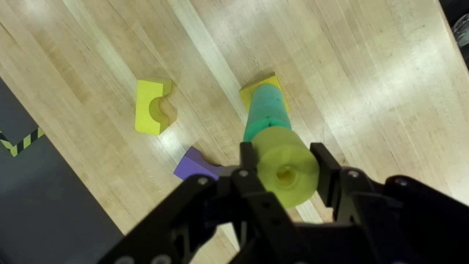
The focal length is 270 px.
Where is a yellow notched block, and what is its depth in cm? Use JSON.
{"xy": [154, 88], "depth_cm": 36.8}
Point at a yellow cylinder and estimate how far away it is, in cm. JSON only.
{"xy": [287, 165], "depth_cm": 14.7}
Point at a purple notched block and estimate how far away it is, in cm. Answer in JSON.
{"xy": [192, 165], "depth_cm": 39.4}
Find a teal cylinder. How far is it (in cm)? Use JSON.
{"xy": [268, 111], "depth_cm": 21.4}
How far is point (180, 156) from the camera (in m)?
0.437
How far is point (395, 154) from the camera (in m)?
0.389
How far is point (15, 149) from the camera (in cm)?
170.6
